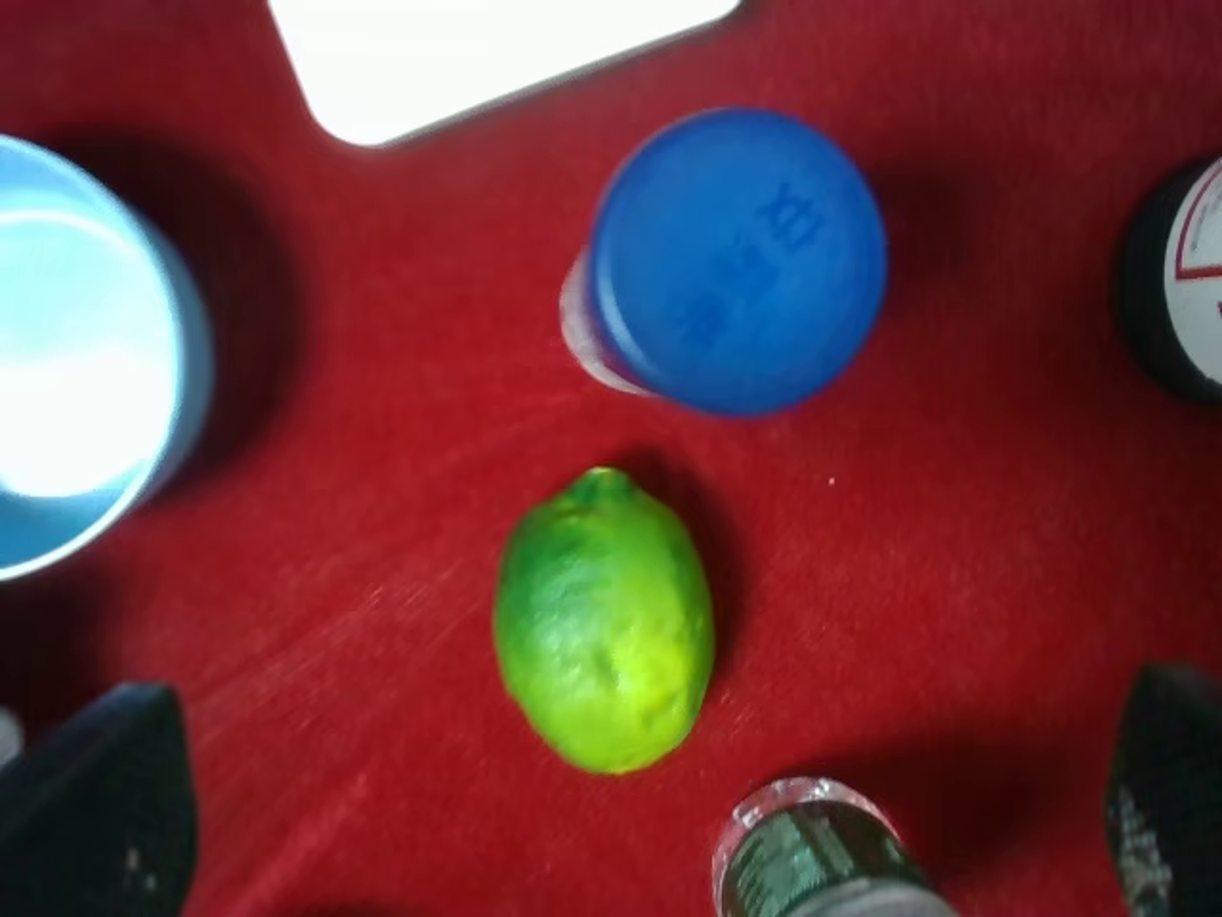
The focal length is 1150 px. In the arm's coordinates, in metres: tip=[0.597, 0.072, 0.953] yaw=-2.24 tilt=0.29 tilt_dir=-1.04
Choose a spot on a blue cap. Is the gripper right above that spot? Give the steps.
Blue cap: pixel (739, 243)
Spot straight below the gripper: (547, 461)
Error right in the picture ≈ 0.023 m
Error up in the picture ≈ 0.056 m
Picture right, in the arm's axes = (cos(yaw), sin(yaw)) = (cos(-2.24), sin(-2.24)) = (-0.620, -0.784)
Picture up, in the arm's axes = (-sin(yaw), cos(yaw)) = (0.784, -0.620)
Move = error right * picture right + error up * picture up = 0.023 * (-0.620, -0.784) + 0.056 * (0.784, -0.620) = (0.030, -0.053) m
New position = tip + move = (0.597, 0.072) + (0.030, -0.053) = (0.627, 0.019) m
Distance to move = sqrt(0.030^2 + (-0.053)^2) = 0.061 m
Lined up (within 0.02 m)? 0.061 >= 0.02, so no
